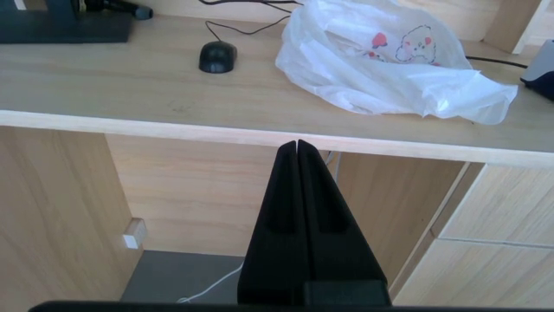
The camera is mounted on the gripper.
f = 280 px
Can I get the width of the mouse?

5.2 centimetres.

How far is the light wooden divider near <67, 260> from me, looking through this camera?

76.8 centimetres.

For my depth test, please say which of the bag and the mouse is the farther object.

The mouse.

